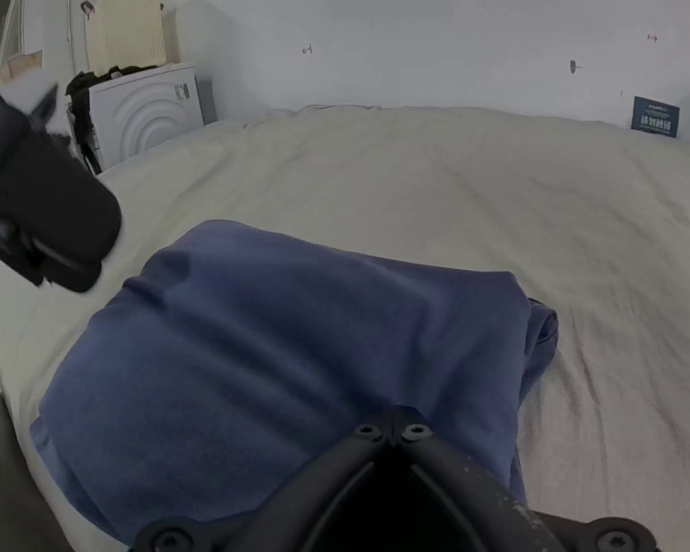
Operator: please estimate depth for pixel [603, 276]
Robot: approx. 164 mm
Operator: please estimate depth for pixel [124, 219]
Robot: approx. 397 mm
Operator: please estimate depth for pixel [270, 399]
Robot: approx. 111 mm
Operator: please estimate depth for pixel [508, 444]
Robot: approx. 87 mm
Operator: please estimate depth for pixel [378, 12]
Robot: approx. 880 mm
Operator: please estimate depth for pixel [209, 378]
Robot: approx. 115 mm
